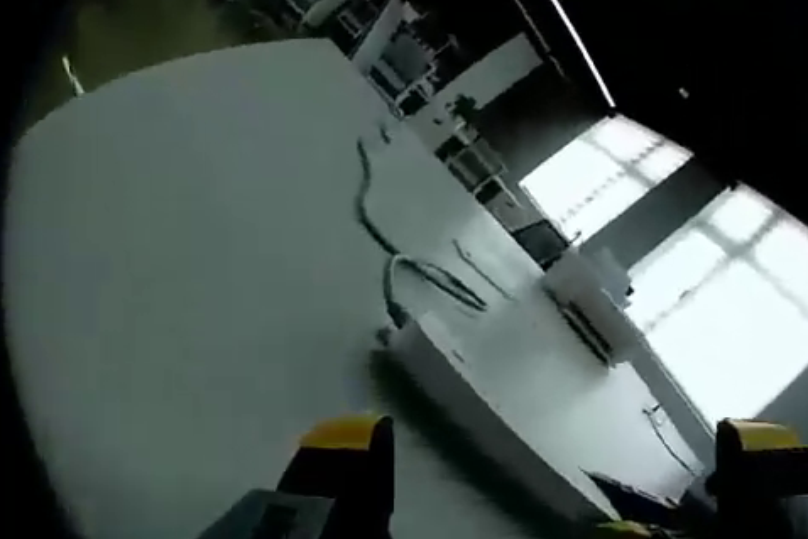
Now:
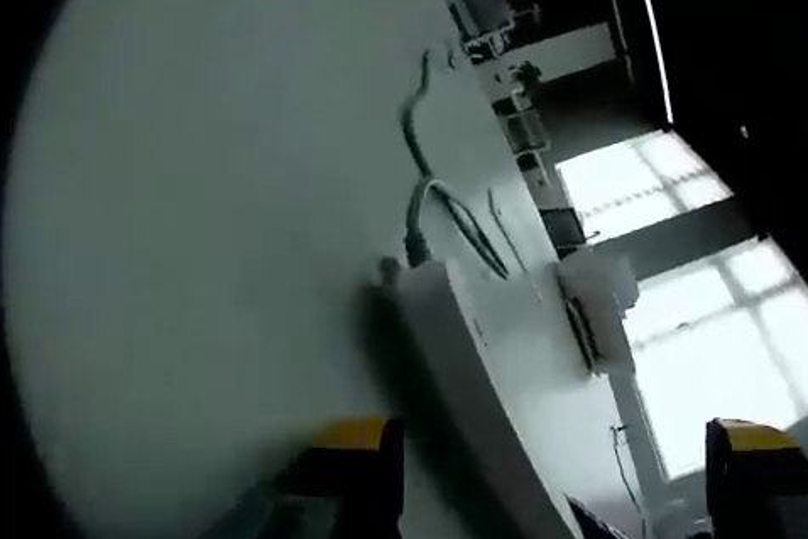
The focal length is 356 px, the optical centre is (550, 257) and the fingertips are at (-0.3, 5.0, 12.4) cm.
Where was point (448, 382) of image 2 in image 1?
[456, 411]
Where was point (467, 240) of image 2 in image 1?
[443, 291]
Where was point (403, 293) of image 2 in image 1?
[398, 350]
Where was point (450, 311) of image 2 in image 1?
[437, 355]
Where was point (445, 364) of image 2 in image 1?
[448, 397]
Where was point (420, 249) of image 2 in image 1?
[400, 313]
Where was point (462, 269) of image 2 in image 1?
[441, 318]
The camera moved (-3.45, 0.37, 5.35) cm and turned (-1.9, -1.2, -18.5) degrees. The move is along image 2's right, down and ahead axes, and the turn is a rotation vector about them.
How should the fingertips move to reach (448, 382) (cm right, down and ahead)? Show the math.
Match in image 1: (456, 411)
Lens distortion: too large to triangulate
Depth: about 14.1 cm
Right of the camera: about -4.3 cm
Down from the camera: about 5.3 cm
Offset = (right, down, depth) - fingertips = (-4.3, 5.3, 14.1) - (-0.3, 5.0, 12.4) = (-4.0, 0.3, 1.7) cm
Would the fingertips close on that exact spot? no
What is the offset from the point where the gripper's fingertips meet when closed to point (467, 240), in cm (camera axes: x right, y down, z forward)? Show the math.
Match in image 1: (443, 291)
Lens distortion: too large to triangulate
Depth: about 33.7 cm
Right of the camera: about -8.0 cm
Down from the camera: about -1.7 cm
Offset = (right, down, depth) - fingertips = (-8.0, -1.7, 33.7) - (-0.3, 5.0, 12.4) = (-7.7, -6.7, 21.3) cm
Would the fingertips close on that exact spot? no
